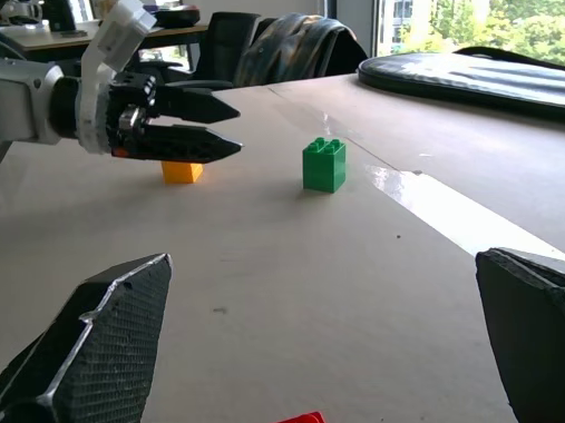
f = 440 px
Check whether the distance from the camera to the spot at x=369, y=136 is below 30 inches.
Yes.
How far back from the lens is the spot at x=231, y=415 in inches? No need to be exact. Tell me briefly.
8 inches from the camera.
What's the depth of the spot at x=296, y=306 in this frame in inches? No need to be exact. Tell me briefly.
About 10 inches.
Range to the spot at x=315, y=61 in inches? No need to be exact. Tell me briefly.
37 inches from the camera.
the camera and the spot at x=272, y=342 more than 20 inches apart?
No.
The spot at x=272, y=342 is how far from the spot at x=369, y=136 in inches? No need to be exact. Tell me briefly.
Just about 13 inches.
